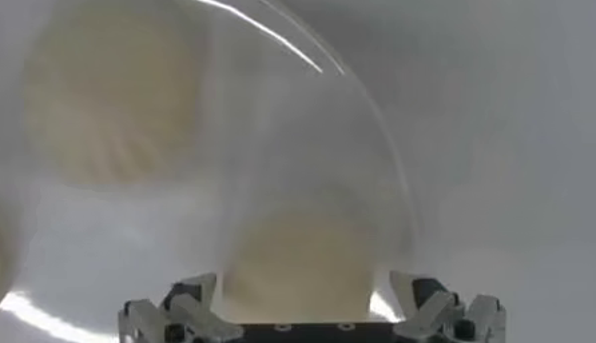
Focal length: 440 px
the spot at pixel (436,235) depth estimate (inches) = 10.6
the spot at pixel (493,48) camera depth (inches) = 10.8
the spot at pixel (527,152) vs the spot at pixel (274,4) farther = spot at pixel (527,152)
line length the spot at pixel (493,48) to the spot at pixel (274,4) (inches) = 5.4
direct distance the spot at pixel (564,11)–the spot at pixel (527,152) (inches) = 3.7
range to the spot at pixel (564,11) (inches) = 11.2
